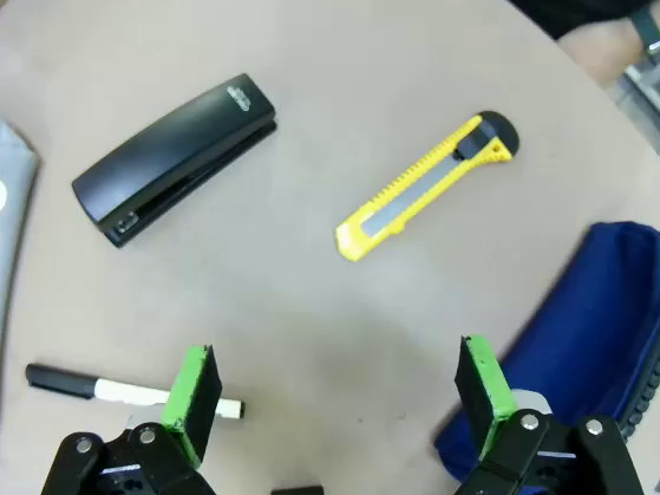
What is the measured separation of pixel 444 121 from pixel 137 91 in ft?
0.655

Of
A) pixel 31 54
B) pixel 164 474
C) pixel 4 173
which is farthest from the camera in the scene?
pixel 31 54

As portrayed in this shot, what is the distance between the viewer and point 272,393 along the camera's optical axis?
0.776 feet

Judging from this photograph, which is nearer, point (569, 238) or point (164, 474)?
point (164, 474)

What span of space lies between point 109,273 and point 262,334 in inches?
3.84

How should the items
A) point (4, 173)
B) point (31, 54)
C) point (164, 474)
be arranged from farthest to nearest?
point (31, 54), point (4, 173), point (164, 474)

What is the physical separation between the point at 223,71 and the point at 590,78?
29.2 centimetres

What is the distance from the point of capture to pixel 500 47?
283 mm

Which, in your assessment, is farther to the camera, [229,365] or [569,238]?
[569,238]

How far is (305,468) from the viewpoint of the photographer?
235 mm

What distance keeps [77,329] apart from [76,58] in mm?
178

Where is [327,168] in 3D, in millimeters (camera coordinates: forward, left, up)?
(254, 1, 47)

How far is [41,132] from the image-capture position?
0.746 feet

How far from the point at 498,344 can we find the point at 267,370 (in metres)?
0.148

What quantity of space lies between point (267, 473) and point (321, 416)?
0.160ft

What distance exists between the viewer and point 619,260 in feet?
0.818

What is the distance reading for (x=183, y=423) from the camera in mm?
96

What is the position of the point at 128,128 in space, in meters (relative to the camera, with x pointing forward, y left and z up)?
(0.237, 0.124, 0.073)

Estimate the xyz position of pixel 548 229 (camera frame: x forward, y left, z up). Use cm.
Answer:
(27.5, -15.3, 1.2)

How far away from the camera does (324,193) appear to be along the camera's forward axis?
25.2cm

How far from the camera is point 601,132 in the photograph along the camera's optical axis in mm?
292

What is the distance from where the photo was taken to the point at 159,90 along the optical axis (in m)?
0.242

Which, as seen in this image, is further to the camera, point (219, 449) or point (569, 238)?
point (569, 238)
